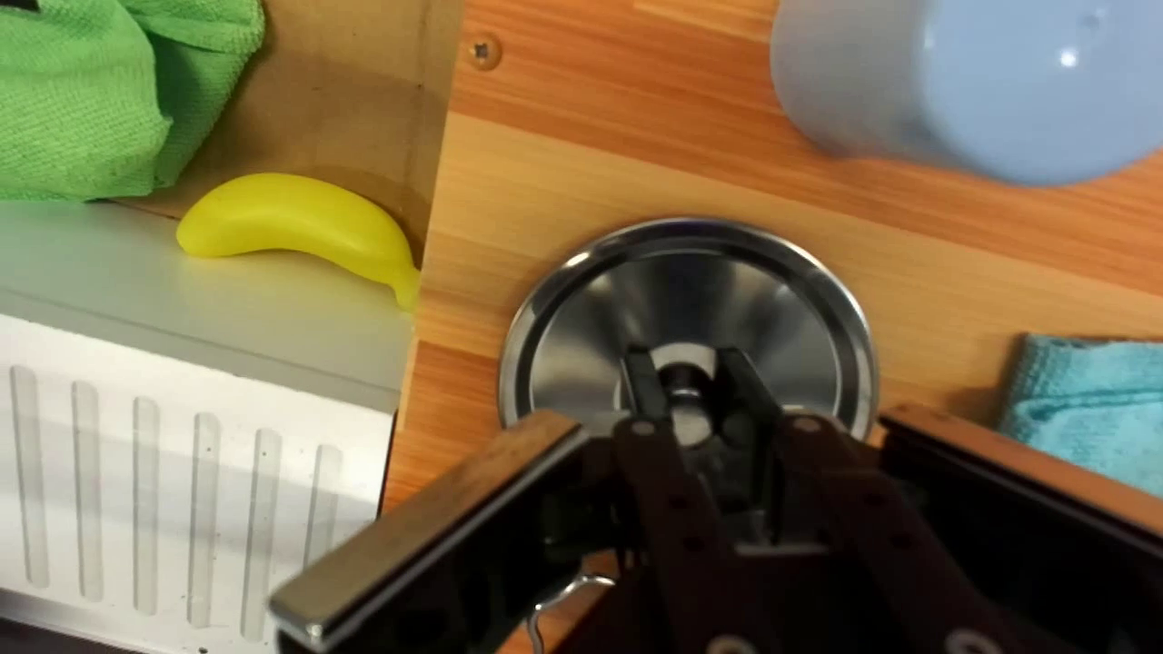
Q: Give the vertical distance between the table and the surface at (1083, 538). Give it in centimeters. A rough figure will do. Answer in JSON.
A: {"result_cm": 8}
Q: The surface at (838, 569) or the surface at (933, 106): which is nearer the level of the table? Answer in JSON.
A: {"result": "surface at (933, 106)"}
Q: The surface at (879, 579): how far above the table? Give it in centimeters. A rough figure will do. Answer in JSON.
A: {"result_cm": 10}
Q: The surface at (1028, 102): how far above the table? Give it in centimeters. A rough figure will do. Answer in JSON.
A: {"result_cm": 7}
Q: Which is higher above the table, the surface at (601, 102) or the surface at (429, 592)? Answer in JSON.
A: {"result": "surface at (429, 592)"}
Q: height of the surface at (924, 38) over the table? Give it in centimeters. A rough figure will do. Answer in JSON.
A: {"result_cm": 7}
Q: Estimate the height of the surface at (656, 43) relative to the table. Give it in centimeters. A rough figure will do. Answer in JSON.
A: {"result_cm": 0}
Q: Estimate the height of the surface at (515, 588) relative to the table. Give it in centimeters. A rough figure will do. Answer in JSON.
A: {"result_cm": 8}
